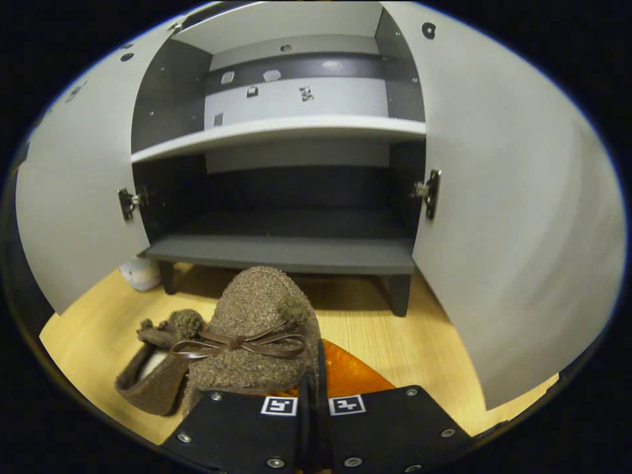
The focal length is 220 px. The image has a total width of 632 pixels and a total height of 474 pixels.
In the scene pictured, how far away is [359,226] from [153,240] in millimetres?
411

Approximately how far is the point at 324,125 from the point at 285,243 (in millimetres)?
204

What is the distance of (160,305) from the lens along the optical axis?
0.31 m

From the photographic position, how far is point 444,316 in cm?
30.2

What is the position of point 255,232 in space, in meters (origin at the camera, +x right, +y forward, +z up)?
(-0.108, 0.368, 0.009)

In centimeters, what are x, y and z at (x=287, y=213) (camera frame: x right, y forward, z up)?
(-6.5, 47.3, 6.1)

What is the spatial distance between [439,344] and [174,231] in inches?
21.87

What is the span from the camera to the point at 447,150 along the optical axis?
0.16 meters

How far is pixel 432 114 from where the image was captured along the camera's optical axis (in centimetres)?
16.5

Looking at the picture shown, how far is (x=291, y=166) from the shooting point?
19.32 inches

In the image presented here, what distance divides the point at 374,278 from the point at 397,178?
24.7 cm

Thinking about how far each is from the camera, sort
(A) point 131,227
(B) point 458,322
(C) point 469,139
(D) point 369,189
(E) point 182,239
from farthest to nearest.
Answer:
(D) point 369,189 > (E) point 182,239 > (A) point 131,227 > (B) point 458,322 > (C) point 469,139

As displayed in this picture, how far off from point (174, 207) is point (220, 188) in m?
0.16

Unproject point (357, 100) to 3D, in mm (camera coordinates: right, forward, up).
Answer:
(107, 414, 392)

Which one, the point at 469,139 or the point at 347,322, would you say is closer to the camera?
the point at 469,139

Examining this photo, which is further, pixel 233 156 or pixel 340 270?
pixel 233 156

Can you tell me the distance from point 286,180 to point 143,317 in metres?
0.49

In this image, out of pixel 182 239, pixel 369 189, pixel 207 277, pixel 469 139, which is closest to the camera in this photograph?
pixel 469 139

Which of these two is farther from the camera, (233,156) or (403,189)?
(233,156)

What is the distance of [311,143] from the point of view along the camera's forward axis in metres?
0.47

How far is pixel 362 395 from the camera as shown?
62 millimetres

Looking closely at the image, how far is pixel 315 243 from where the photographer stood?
32.4 cm

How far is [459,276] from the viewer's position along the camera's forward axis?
15.9 centimetres
